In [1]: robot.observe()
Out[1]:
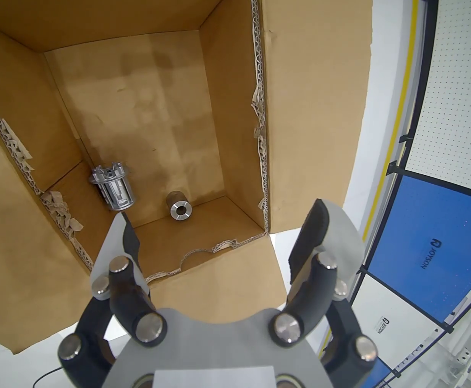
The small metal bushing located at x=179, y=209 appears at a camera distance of 0.34 meters.
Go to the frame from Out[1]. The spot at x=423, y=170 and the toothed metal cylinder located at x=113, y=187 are 2.42 meters apart.
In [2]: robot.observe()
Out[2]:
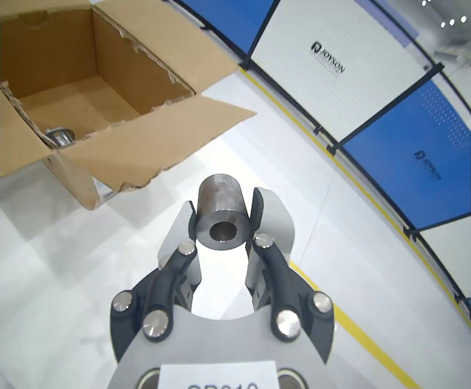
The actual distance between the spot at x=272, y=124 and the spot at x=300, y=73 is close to 0.68 meters.
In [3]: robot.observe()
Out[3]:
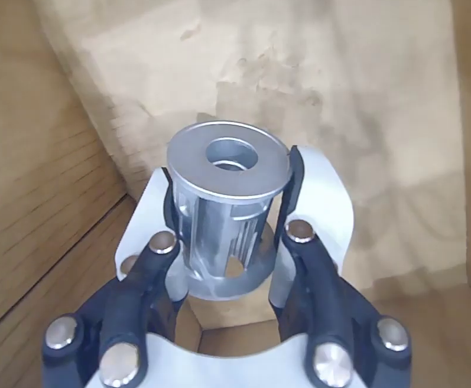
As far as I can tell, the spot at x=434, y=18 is 0.14 meters from the camera.
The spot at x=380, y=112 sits 0.17 meters from the camera.
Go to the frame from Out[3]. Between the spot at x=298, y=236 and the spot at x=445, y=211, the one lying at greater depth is the spot at x=445, y=211.
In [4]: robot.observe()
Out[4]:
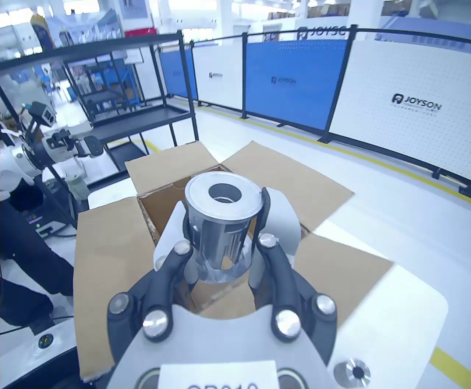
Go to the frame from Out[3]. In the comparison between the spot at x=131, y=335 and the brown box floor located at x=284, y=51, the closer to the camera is the spot at x=131, y=335.
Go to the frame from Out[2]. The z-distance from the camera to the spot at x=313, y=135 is 2.09 meters.
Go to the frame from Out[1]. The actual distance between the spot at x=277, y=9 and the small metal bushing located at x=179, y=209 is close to 0.31 meters.
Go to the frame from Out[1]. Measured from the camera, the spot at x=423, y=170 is 1.71 meters away.
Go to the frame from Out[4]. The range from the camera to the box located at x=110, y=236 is 0.32 meters.
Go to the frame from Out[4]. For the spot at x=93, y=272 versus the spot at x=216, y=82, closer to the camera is the spot at x=93, y=272.
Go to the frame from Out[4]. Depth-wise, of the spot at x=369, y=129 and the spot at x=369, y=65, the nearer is the spot at x=369, y=65.
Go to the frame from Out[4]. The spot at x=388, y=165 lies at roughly 1.74 meters from the camera.
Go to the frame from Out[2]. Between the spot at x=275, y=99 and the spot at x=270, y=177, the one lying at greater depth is the spot at x=275, y=99.
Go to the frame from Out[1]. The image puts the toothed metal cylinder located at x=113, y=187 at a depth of 0.26 meters.
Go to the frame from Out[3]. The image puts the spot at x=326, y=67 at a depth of 0.16 meters.
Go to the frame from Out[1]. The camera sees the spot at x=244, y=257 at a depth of 0.28 meters.
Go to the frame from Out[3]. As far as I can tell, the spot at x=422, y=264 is 0.22 meters from the camera.
